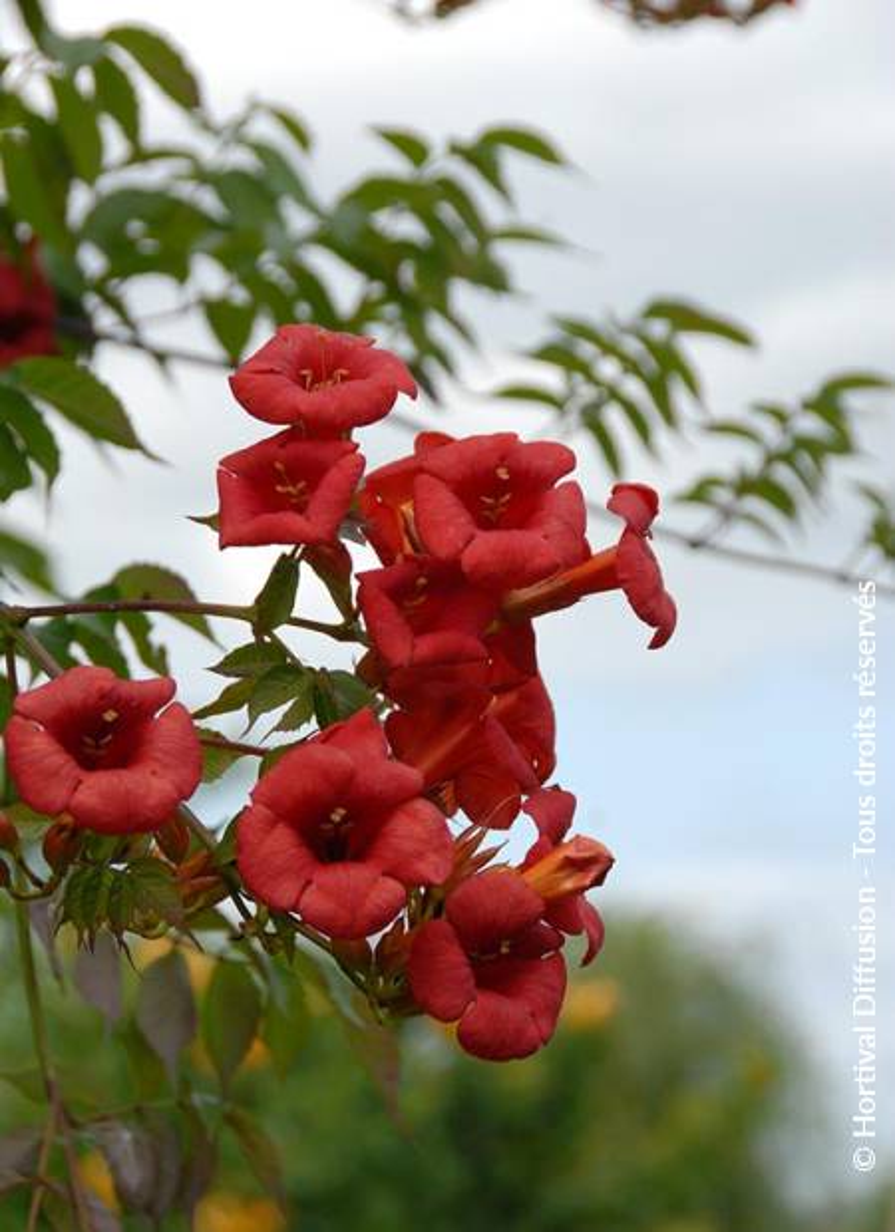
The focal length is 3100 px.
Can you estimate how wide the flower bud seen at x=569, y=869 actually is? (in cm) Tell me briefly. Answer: 1.7cm, roughly.
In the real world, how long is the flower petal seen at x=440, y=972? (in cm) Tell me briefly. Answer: Roughly 3.1cm at its longest.
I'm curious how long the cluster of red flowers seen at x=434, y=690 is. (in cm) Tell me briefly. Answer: That's around 22.1cm.
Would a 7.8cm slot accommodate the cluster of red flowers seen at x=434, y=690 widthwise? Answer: No
